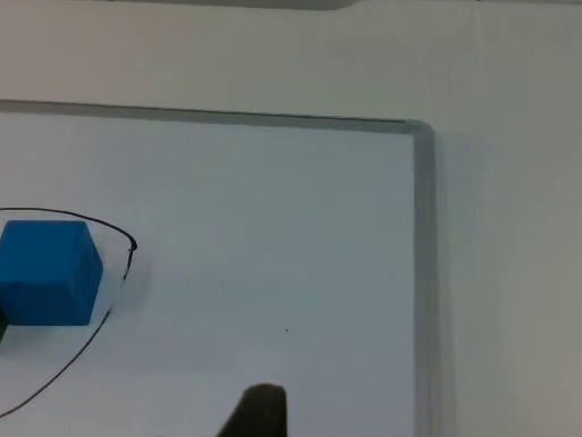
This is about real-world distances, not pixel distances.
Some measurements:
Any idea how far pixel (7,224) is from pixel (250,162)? The segment joining pixel (7,224) and pixel (250,162) has a length of 7.5 inches.
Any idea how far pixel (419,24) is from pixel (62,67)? The segment joining pixel (419,24) and pixel (62,67) has a length of 13.7 inches.
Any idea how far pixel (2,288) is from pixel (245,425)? The segment joining pixel (2,288) and pixel (245,425) has a length of 14.3 inches.
